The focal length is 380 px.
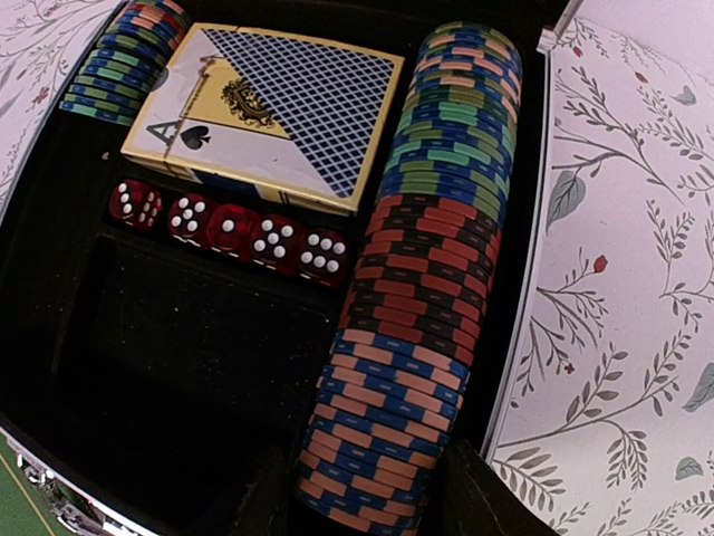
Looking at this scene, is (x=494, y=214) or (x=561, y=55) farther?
(x=561, y=55)

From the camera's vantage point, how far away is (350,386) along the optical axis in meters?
0.09

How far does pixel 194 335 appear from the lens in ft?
0.41

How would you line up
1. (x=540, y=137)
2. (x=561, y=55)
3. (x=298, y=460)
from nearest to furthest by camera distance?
(x=298, y=460), (x=540, y=137), (x=561, y=55)

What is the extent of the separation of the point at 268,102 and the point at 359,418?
10.2cm

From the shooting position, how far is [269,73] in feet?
0.40

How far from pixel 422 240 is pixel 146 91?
12.4cm

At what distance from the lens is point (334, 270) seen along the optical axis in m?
0.11

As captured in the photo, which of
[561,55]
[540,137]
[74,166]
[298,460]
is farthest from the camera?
[561,55]

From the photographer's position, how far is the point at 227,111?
118mm

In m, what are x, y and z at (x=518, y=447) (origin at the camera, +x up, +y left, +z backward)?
(-0.067, -0.058, -0.121)

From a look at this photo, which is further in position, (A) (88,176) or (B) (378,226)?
(A) (88,176)

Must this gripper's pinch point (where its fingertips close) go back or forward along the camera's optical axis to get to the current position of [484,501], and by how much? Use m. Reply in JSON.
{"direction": "back", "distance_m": 0.032}

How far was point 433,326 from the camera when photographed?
0.285 feet

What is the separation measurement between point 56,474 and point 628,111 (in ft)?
0.95

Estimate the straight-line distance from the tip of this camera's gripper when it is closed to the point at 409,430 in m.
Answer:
0.02

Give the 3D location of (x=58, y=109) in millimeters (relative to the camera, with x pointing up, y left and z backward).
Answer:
(69, 132, -121)

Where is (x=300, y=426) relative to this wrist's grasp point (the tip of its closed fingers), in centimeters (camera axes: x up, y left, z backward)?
(0.5, 1.9, -1.2)

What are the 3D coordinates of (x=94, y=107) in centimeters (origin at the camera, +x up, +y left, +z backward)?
(6.0, 10.0, -11.1)

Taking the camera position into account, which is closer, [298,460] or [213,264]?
[298,460]

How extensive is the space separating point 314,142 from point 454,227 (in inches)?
2.14

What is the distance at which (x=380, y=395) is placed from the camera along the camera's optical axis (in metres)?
0.08

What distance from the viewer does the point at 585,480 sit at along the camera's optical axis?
0.12 m

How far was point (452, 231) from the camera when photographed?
9.2cm

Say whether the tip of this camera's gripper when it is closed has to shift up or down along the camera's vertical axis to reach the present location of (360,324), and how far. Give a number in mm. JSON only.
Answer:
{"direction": "up", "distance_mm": 38}

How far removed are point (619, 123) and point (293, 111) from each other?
15.5 cm

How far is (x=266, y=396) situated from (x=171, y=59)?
0.434ft
